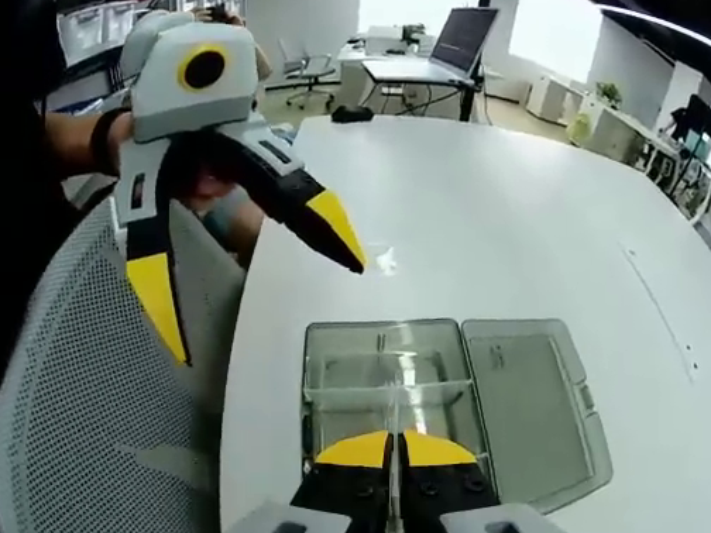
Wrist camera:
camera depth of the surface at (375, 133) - 61 cm
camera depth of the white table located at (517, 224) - 39 cm
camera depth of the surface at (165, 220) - 12 cm
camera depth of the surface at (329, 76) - 383 cm
